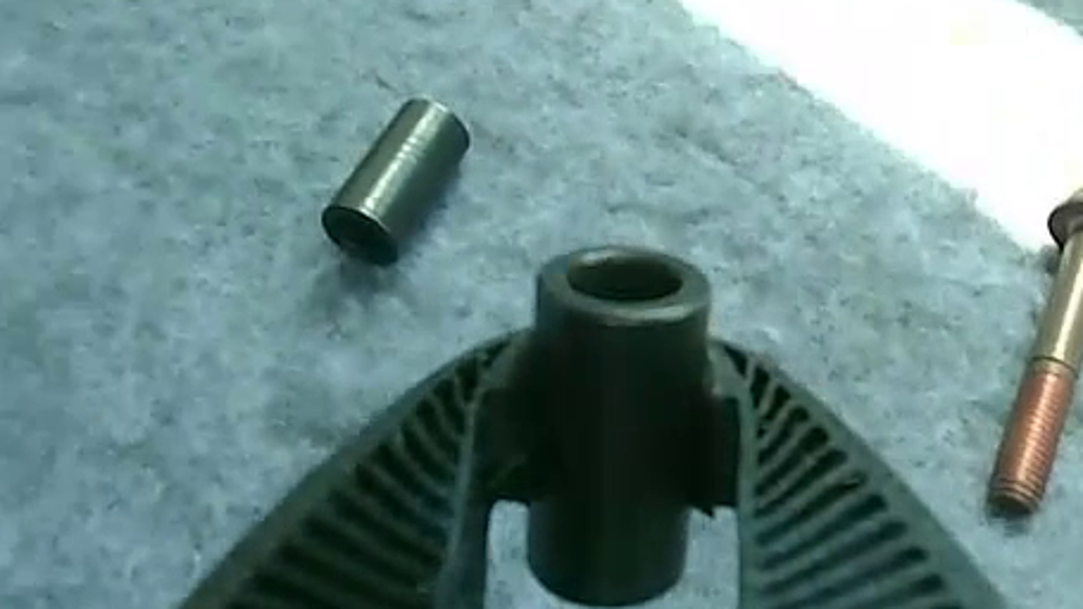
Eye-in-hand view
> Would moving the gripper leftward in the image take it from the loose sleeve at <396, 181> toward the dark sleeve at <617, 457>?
No.
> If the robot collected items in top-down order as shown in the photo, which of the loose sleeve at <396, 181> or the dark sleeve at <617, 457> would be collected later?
The dark sleeve.
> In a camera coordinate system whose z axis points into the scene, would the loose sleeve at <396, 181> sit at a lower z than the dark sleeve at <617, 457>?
No.
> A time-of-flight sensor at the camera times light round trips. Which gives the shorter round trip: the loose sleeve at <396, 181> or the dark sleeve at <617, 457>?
The dark sleeve.
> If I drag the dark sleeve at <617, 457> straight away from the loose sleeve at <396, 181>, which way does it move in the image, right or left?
Right.
